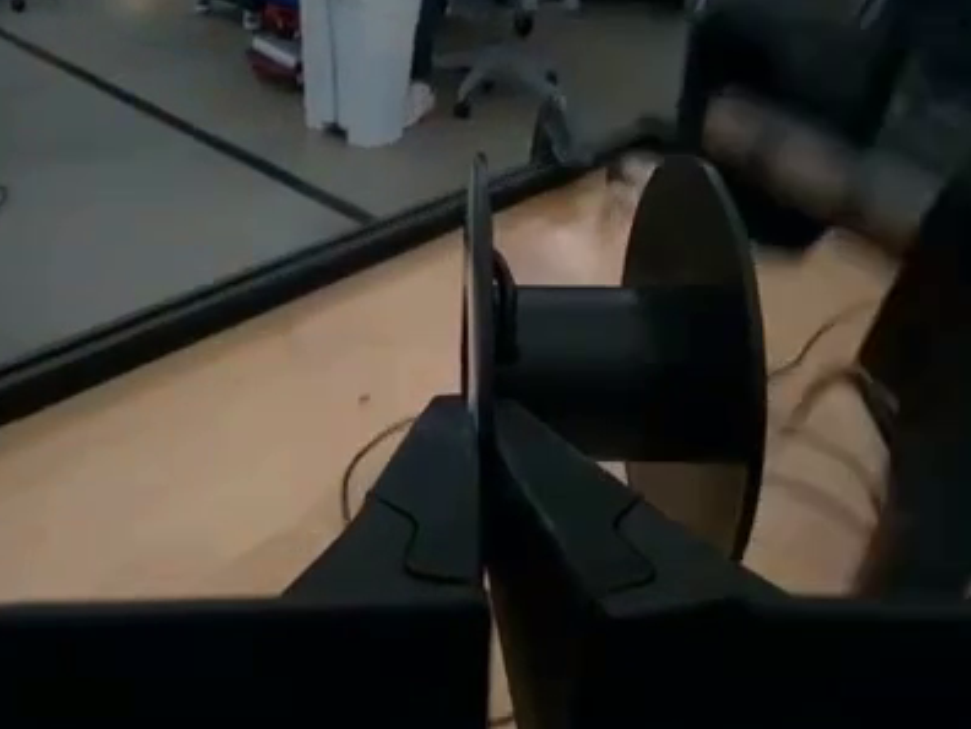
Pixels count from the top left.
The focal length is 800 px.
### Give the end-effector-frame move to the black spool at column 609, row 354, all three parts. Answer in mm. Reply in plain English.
22 mm right, 2 mm up and 24 mm forward to get there.

